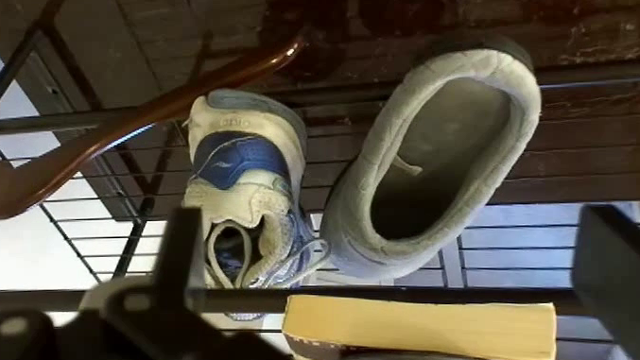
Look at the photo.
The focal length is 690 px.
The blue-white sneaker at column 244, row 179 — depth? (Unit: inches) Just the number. 18.3
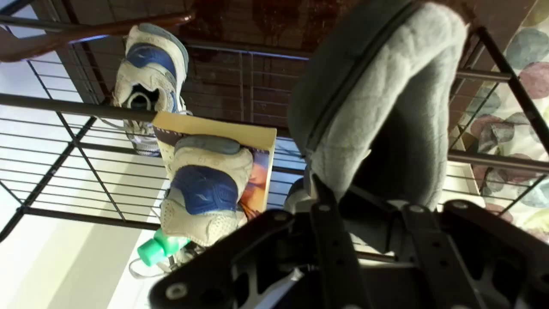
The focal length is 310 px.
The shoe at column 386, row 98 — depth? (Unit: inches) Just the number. 4.9
